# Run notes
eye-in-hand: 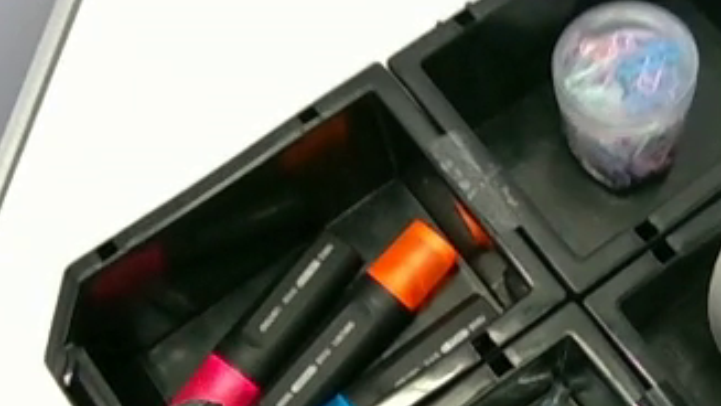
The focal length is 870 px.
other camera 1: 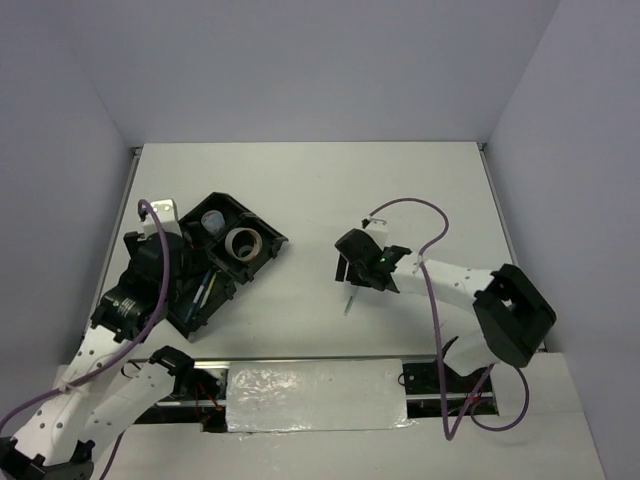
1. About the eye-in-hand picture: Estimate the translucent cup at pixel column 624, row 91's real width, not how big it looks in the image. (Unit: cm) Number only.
5.7
